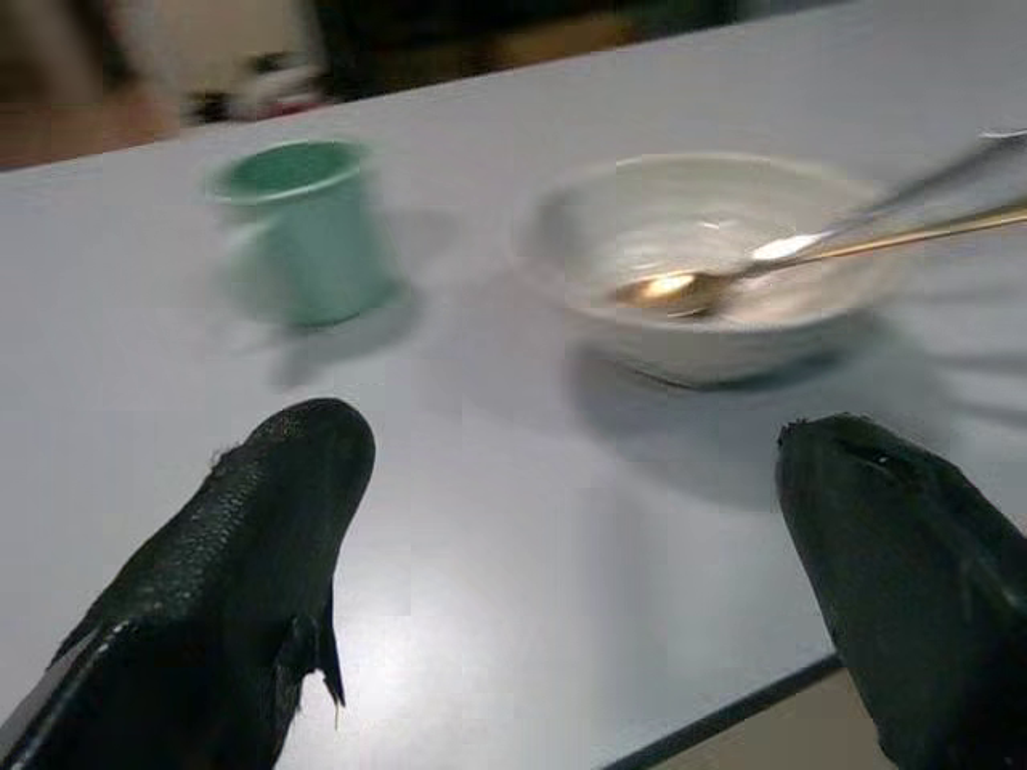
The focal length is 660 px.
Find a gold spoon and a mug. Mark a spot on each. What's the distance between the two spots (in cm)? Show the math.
Gold spoon: pixel (679, 292), depth: about 31.3 cm
Mug: pixel (305, 233), depth: about 32.5 cm
Difference in the image plane: about 18.4 cm
Depth difference = 32.5 - 31.3 = 1.2 cm
Distance = sqrt(difference in the image plane^2 + depth difference^2) = sqrt(18.4^2 + 1.2^2) = 18.4 cm
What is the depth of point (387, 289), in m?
0.36
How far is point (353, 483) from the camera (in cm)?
9.3
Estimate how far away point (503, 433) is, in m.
0.28
